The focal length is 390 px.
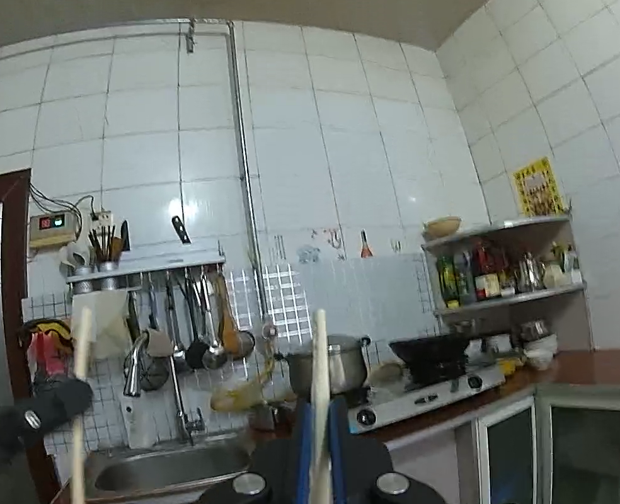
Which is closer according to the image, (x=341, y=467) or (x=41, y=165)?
(x=341, y=467)

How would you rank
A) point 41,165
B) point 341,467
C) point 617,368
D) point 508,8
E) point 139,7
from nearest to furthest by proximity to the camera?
point 341,467 < point 617,368 < point 41,165 < point 139,7 < point 508,8

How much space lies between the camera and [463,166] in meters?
2.10

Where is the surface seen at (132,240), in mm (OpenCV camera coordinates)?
(-681, -59, 1382)

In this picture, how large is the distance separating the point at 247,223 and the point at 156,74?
869mm

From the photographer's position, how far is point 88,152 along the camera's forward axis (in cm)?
140.2

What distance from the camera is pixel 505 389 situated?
46.39 inches

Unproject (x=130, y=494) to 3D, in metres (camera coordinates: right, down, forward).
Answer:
(-0.428, 0.547, 0.700)

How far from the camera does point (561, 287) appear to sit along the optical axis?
1434 mm

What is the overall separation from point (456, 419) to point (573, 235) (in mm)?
1137

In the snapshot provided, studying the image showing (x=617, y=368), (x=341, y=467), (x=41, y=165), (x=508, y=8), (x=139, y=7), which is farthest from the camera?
(x=508, y=8)

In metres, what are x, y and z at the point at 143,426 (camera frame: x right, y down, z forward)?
(-0.591, 0.592, 1.166)

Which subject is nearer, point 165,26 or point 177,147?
point 177,147

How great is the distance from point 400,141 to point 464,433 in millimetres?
1469

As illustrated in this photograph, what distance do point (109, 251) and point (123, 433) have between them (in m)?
0.67

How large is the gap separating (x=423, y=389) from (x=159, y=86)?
1650 mm

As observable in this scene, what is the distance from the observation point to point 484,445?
1.02 m

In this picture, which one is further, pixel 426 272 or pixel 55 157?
pixel 426 272

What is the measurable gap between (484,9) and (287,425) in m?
2.44

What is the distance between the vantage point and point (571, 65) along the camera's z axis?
1396 millimetres

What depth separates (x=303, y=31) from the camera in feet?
6.39

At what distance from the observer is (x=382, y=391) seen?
3.903 ft

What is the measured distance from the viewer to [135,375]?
3.225 ft
